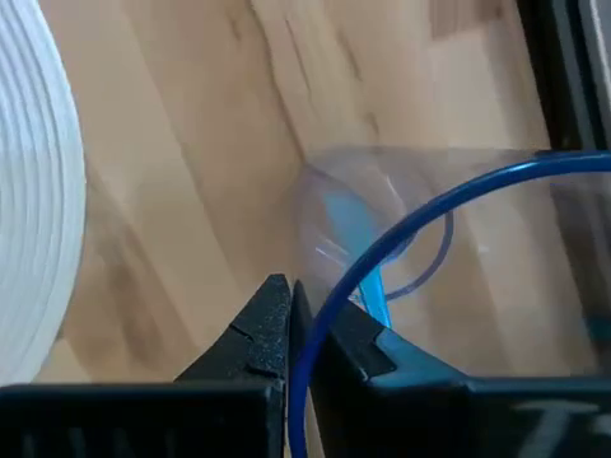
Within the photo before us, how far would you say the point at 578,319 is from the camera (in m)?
0.259

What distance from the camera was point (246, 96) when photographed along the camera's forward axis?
0.197 metres

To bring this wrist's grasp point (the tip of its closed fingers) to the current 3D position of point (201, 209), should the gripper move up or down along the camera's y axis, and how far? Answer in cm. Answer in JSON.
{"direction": "up", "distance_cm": 2.9}

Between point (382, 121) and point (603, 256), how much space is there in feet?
0.497

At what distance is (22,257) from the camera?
0.181 meters

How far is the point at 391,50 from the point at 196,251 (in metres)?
0.139

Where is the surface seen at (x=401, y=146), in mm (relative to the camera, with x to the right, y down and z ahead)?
(48, -42, 219)

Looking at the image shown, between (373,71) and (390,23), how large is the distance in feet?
0.080

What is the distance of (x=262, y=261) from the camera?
0.211 metres

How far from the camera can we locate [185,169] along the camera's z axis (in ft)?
0.642

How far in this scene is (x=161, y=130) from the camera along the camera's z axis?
19.0cm

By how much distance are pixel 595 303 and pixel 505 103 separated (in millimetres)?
129

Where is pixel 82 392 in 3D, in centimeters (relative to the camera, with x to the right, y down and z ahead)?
(-1.8, 1.3, 3.2)

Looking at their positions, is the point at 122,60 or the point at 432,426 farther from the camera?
the point at 122,60

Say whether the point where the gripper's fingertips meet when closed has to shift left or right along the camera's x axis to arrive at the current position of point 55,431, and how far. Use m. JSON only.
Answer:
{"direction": "left", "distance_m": 0.019}

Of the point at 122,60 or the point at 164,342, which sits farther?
the point at 164,342

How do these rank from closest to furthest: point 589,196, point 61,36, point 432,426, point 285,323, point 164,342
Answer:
point 432,426 → point 285,323 → point 61,36 → point 164,342 → point 589,196

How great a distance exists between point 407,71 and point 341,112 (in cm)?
4.0

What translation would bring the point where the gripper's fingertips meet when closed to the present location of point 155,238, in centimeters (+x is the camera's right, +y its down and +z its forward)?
(-7.2, -1.4, 8.7)

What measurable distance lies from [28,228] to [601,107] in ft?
0.940

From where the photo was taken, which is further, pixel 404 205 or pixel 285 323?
pixel 404 205

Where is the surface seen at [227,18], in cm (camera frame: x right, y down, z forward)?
(-3.7, -9.8, 19.0)

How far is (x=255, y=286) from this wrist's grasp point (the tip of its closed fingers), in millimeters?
106

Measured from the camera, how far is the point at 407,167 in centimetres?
22.1

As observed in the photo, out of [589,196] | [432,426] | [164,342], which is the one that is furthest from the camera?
[589,196]

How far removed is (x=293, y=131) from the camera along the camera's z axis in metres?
0.205

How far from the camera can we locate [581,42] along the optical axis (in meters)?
0.216
